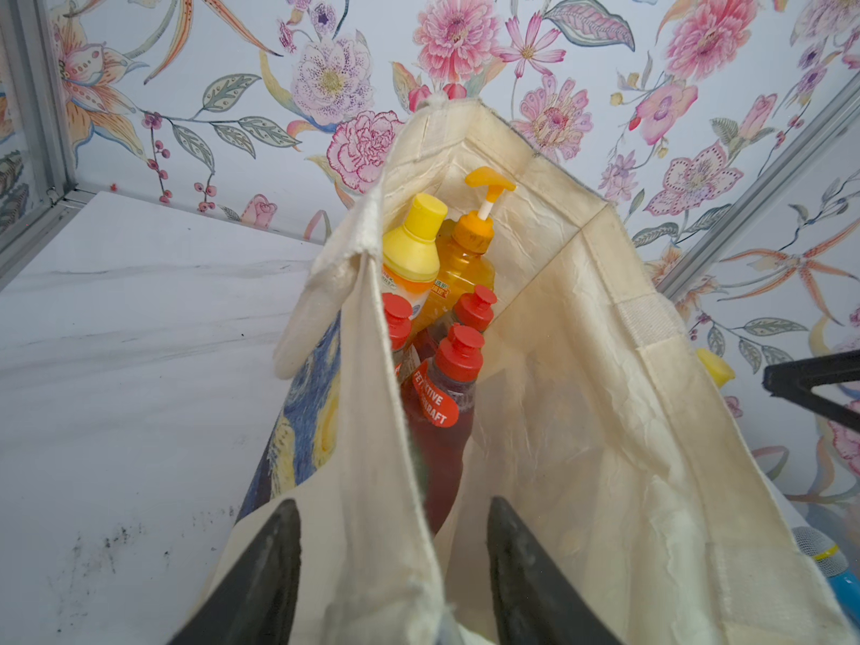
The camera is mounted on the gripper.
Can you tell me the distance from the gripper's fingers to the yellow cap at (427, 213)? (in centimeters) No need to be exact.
21

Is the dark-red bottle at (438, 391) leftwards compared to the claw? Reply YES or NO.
NO

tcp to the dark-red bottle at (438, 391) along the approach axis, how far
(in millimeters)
119

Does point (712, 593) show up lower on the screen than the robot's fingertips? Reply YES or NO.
YES

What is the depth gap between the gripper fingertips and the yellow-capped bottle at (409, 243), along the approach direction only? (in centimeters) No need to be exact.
21

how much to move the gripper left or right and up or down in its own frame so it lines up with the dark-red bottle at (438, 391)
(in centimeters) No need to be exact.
right by 3, then down by 5

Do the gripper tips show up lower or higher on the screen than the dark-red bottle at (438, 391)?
lower

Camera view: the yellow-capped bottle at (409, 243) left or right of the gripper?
right

